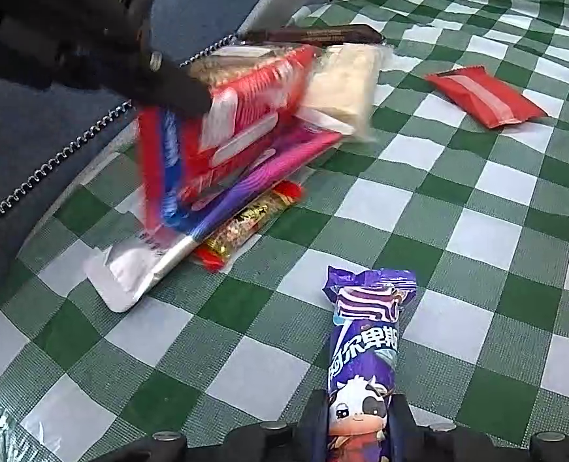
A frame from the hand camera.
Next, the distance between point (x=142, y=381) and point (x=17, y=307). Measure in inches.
3.2 inches.
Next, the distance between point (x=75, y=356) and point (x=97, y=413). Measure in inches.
1.2 inches.
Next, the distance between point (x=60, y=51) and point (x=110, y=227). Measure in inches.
4.1 inches.
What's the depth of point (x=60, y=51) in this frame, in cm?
18.5 centimeters.
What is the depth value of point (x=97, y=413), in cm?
18.4 centimeters.
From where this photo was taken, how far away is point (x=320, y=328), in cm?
20.9 centimeters.
